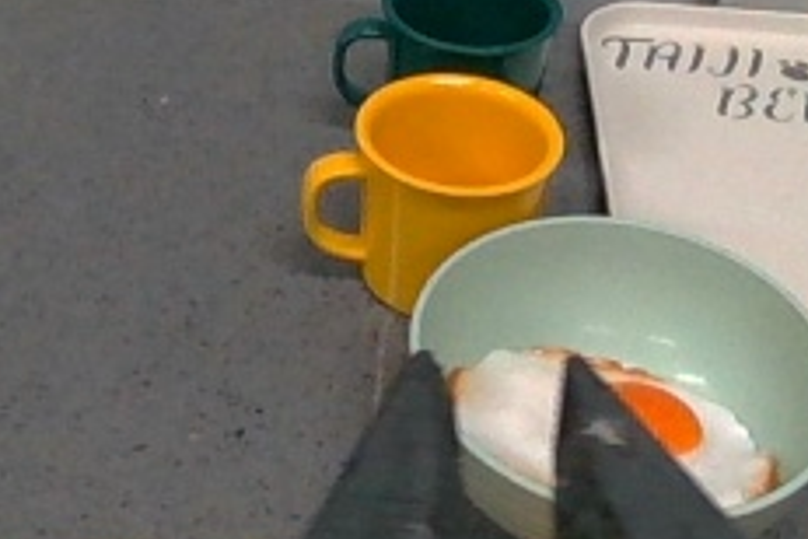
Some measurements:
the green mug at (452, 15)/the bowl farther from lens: the green mug
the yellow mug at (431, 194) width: 88 mm
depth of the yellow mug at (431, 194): 477 mm
